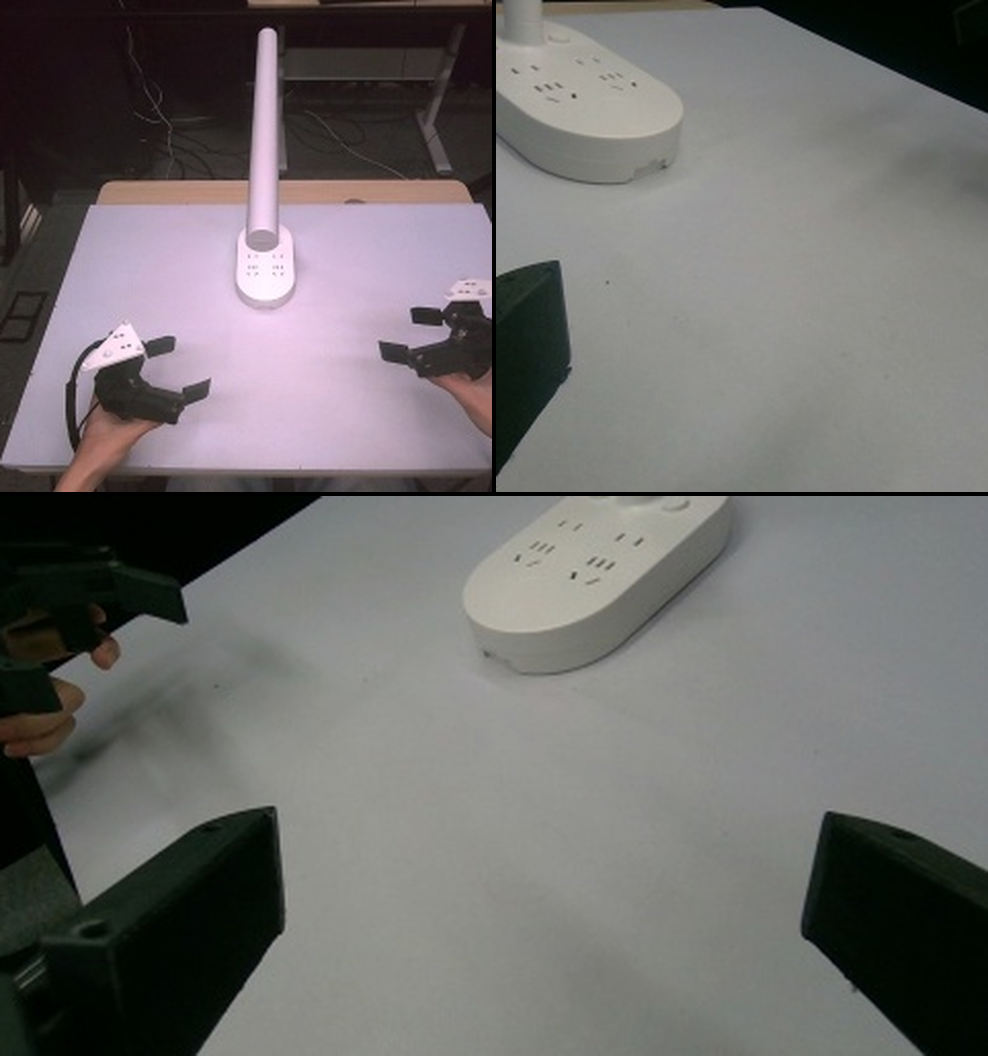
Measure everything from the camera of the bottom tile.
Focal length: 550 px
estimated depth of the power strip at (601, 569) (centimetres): 28.9
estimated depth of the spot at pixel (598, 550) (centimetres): 30.0
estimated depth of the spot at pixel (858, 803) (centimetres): 20.5
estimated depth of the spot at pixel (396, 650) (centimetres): 35.1
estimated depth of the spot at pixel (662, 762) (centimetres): 24.1
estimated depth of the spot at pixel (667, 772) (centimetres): 23.7
